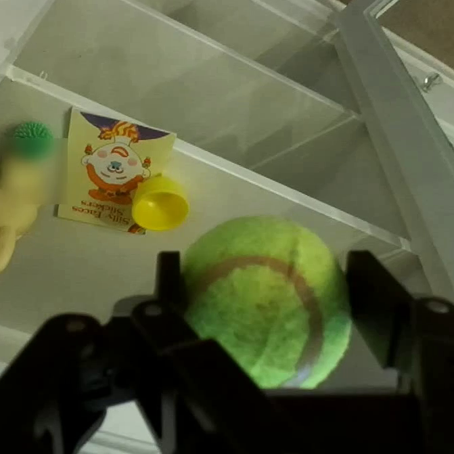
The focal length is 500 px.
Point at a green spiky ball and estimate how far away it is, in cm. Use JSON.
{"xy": [33, 137], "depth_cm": 46.4}
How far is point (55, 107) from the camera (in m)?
0.468
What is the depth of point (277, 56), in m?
1.002
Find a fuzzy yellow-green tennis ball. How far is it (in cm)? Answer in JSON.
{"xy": [262, 272], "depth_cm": 14.8}
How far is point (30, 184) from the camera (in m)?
0.492
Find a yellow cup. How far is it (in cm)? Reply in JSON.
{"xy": [160, 209], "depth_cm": 50.7}
